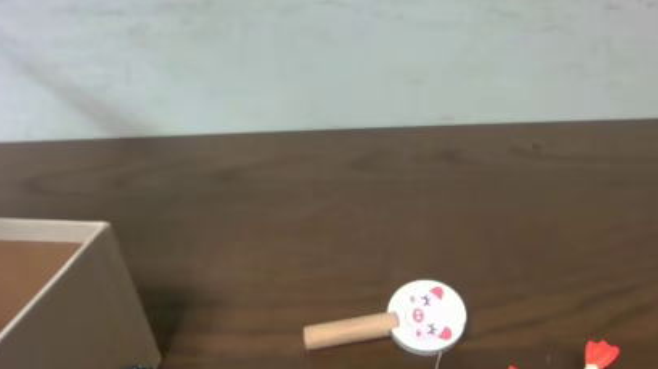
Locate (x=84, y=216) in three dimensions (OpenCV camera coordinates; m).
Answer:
(-0.214, 0.030, 0.494)

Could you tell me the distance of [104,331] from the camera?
10.78 inches

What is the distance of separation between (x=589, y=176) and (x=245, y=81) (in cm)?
37.8

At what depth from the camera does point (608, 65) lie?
564mm

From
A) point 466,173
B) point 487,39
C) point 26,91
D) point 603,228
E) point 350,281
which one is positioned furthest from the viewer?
point 26,91

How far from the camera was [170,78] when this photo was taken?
60.8 cm

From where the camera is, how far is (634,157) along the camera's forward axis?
509 mm

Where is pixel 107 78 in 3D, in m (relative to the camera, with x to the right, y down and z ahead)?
(-0.238, -0.114, 0.613)

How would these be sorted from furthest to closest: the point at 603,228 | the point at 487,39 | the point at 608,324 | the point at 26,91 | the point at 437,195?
the point at 26,91 > the point at 487,39 > the point at 437,195 > the point at 603,228 > the point at 608,324

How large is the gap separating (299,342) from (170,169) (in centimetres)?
29.8

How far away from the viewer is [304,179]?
523 millimetres

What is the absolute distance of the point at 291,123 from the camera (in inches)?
24.67

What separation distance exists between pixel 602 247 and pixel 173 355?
12.62 inches

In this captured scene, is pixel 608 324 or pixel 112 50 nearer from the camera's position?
pixel 608 324

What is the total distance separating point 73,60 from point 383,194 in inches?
14.52

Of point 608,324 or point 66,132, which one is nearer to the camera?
point 608,324

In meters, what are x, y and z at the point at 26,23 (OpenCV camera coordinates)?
(-0.305, -0.163, 0.589)

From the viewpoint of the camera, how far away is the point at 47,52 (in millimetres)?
603

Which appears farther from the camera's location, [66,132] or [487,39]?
[66,132]

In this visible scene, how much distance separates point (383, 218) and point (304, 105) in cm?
21.4

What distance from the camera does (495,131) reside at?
59.0cm

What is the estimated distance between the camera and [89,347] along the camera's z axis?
261 millimetres

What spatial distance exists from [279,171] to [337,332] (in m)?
0.255
